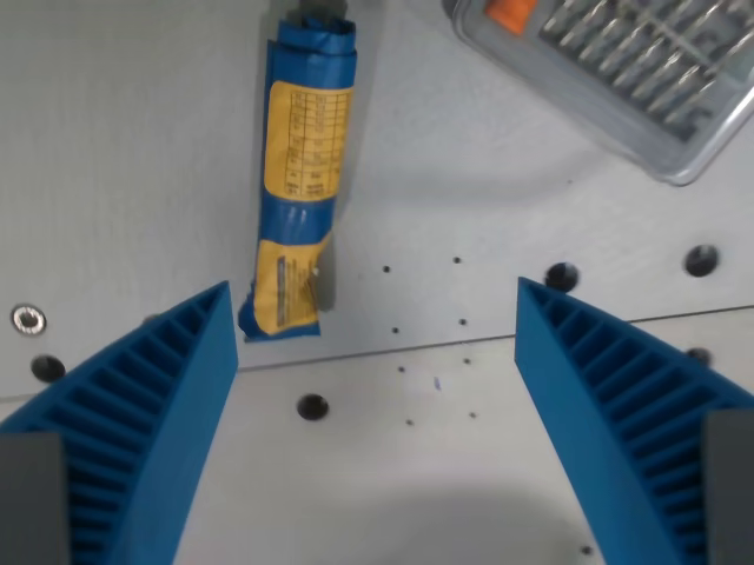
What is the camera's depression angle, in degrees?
around 63°
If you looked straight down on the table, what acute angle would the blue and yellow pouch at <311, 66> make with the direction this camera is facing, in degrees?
around 11°
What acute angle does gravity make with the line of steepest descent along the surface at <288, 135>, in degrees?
around 63°
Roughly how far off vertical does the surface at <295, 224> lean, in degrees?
around 87°
